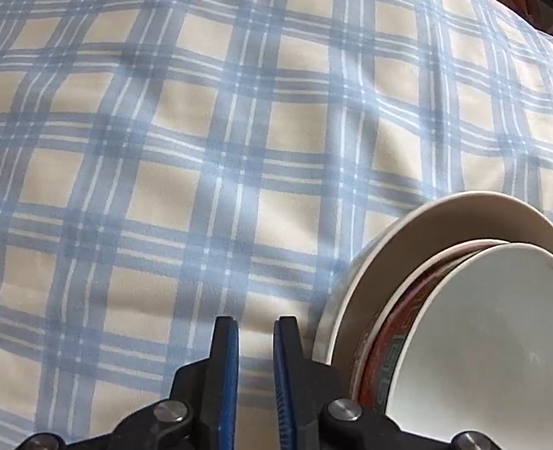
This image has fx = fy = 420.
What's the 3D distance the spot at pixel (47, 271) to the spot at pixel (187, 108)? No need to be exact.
~0.11 m.
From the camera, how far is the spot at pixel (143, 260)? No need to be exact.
~0.18 m.
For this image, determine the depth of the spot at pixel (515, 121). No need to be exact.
~0.24 m.
